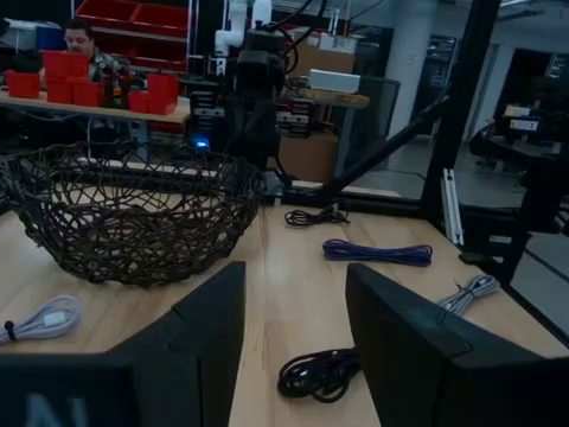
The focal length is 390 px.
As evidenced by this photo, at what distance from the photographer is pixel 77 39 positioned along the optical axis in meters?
2.130

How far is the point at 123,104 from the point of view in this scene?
199.4cm

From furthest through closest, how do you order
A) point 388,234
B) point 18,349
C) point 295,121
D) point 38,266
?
1. point 388,234
2. point 295,121
3. point 38,266
4. point 18,349

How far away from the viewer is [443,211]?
2.407 feet

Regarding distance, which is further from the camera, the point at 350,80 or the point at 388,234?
the point at 350,80

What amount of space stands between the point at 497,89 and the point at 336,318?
5.074m

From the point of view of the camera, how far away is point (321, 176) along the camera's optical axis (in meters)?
2.340

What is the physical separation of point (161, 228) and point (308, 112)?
1.057 ft

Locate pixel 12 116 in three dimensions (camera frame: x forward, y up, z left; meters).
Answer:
(3.367, 0.880, 2.478)

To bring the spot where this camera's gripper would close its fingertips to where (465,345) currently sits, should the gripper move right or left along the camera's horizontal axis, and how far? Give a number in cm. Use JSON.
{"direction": "right", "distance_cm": 2.4}

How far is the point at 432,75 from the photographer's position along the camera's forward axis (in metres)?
4.465

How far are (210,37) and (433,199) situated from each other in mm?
3196

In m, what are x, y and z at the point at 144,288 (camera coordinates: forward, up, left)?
(0.416, -0.083, 0.155)

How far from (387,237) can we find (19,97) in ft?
7.003

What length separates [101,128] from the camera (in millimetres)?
2541

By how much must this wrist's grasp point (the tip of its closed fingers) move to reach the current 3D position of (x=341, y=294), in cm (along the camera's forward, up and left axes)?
(35.4, -7.8, -6.3)

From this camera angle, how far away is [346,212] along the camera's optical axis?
29.32 inches

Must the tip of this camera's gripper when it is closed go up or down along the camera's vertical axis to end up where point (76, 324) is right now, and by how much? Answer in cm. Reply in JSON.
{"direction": "down", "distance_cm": 8.4}

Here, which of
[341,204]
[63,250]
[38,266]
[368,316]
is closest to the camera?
[368,316]

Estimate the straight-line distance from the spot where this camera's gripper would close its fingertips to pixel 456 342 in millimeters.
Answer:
51

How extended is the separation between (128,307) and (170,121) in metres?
1.682

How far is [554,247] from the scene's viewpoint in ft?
9.988

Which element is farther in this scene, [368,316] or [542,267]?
[542,267]

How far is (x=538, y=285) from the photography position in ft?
7.966

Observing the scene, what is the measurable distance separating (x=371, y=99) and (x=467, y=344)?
8.896 ft

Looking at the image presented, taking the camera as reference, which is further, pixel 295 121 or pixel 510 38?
pixel 510 38

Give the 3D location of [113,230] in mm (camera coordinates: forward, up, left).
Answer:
(354, -16, 161)
